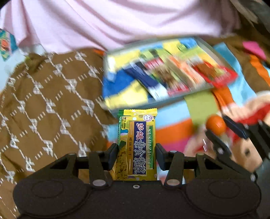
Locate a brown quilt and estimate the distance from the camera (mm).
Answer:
(50, 104), 258 mm

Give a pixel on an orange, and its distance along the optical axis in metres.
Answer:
[216,125], 0.161 metres

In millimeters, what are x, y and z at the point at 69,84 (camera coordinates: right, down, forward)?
(-163, -78, 267)

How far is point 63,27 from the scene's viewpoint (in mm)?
306

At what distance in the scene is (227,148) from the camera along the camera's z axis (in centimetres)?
13.2

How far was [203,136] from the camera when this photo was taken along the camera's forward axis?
0.25 metres

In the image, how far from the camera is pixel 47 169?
6.2cm

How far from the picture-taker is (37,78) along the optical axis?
256 mm

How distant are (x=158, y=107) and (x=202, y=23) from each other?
0.40m

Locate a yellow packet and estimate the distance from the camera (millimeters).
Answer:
(137,145), 150 millimeters

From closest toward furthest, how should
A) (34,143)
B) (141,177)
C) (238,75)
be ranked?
1. (141,177)
2. (34,143)
3. (238,75)

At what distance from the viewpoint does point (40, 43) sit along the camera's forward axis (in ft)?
1.01

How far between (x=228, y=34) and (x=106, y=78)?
51.3 cm

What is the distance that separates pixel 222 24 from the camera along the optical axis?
12.95 inches

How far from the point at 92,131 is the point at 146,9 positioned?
42.6 cm

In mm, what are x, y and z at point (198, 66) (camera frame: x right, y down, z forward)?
(173, -141, 304)

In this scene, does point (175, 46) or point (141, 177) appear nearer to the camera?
point (141, 177)

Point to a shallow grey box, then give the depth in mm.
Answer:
(209, 49), 329 mm

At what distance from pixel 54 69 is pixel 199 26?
0.51 meters

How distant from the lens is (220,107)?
0.26 metres

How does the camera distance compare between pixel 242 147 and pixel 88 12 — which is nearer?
pixel 242 147
